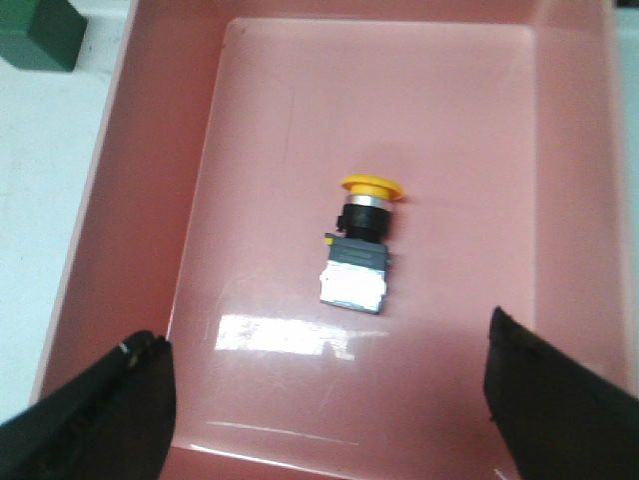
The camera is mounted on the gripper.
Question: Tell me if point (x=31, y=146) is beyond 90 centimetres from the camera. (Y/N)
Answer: N

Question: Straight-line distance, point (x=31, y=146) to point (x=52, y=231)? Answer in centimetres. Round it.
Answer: 7 centimetres

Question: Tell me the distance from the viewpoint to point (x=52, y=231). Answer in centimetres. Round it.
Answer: 35 centimetres

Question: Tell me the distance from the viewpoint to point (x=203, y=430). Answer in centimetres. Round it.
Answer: 29 centimetres

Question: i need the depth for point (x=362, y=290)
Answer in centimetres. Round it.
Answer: 28 centimetres

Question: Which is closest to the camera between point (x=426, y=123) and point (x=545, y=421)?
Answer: point (x=545, y=421)

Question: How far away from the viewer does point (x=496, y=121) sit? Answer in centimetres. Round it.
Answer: 32 centimetres

